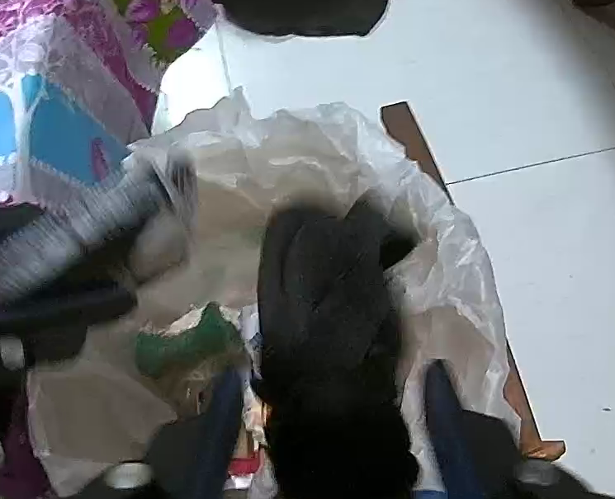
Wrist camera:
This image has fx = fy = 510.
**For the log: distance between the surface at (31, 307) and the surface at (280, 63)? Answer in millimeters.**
890 mm

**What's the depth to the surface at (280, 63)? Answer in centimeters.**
93.1 cm

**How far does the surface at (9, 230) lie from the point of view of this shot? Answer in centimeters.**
13.3 cm

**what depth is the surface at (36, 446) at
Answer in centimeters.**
20.8 cm

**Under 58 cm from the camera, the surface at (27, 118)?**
yes

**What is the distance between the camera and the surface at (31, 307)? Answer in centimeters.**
12.4 cm

